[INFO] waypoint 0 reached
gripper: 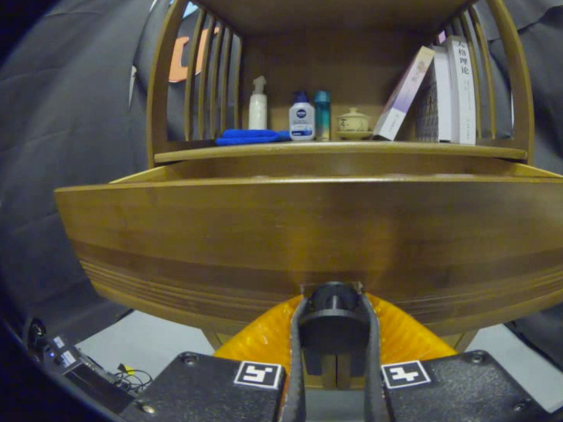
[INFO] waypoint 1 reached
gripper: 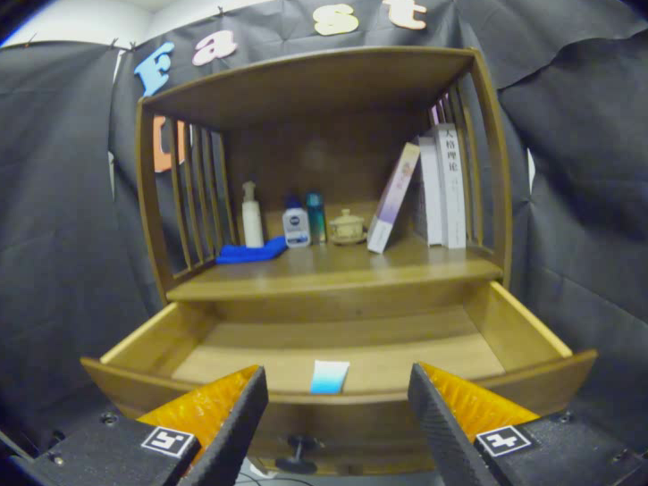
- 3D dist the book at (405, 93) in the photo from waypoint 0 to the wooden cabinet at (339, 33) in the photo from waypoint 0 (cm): 32.8
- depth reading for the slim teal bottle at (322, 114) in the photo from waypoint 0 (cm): 54.9
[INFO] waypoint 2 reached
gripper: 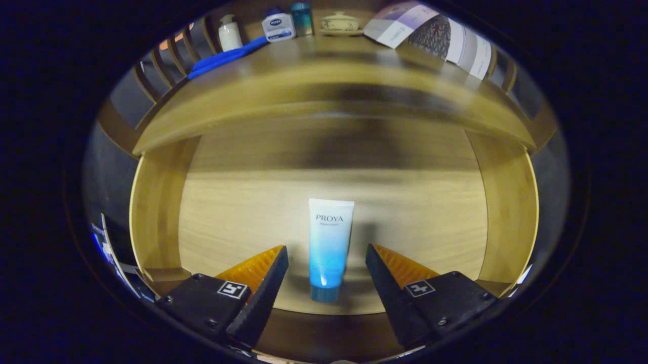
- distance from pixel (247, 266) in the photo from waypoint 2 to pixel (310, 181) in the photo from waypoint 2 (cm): 12.0
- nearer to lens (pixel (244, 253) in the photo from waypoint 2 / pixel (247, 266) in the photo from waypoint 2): pixel (247, 266) in the photo from waypoint 2
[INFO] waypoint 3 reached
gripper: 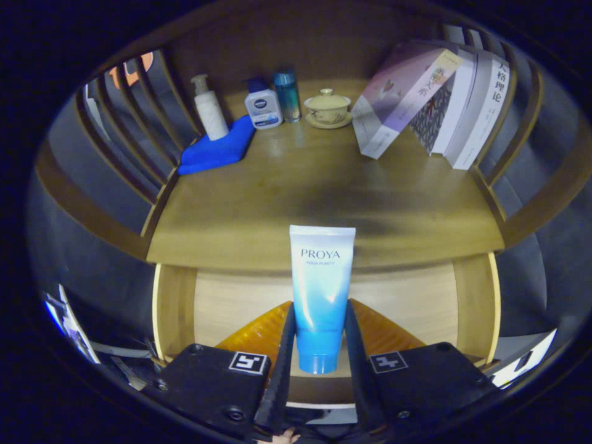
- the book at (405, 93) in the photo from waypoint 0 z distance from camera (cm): 36.0
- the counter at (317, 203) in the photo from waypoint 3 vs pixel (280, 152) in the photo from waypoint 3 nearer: counter at (317, 203) in the photo from waypoint 3
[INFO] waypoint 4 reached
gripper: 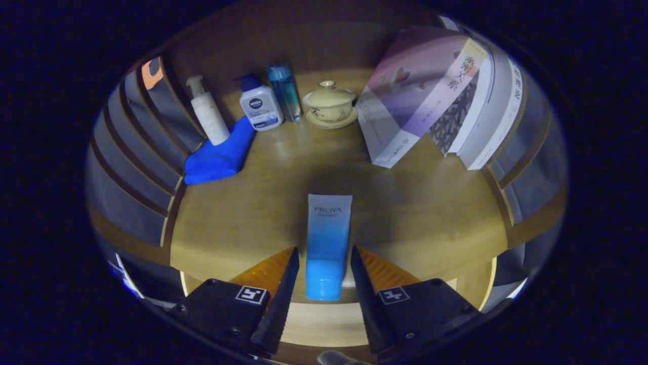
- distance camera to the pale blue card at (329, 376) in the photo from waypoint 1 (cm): 33.2
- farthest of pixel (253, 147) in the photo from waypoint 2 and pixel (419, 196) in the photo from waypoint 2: pixel (253, 147) in the photo from waypoint 2
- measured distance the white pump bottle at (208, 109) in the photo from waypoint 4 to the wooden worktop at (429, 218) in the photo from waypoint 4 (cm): 39.0
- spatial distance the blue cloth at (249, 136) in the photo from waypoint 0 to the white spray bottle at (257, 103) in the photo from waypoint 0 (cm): 13.9
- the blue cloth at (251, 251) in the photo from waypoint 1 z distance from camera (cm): 60.5
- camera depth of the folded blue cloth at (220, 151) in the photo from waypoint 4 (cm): 23.7
